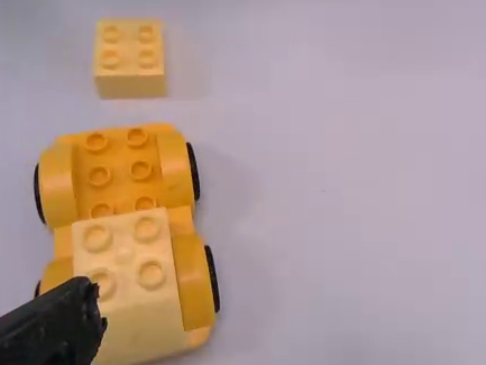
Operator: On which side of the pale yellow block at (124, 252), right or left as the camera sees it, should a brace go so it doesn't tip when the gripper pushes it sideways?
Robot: left
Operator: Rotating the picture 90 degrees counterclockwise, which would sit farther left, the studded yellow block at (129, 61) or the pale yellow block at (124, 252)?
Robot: the studded yellow block
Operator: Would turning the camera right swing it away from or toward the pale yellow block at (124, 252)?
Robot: away from
